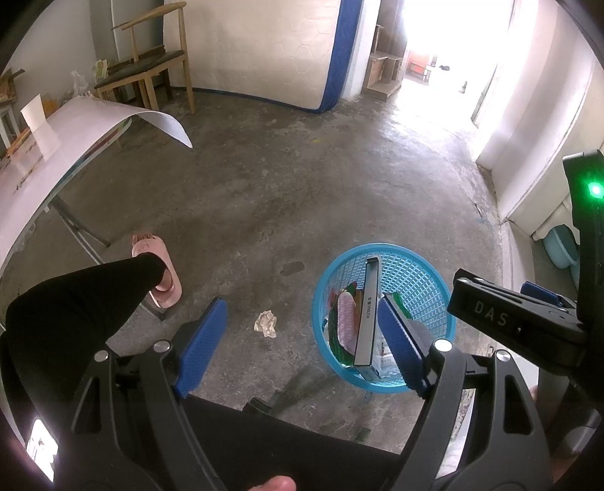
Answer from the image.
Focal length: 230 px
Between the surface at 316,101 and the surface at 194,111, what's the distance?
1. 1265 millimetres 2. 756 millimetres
2. 756 millimetres
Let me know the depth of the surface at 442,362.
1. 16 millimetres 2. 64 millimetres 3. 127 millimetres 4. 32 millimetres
2. 64 millimetres
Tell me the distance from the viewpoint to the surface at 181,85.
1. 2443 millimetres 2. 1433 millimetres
2. 1433 millimetres
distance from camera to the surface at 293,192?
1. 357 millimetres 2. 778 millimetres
2. 778 millimetres
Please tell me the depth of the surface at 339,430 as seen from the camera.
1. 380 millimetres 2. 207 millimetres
1. 380 millimetres
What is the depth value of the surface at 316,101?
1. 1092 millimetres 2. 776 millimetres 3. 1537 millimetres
1. 1092 millimetres
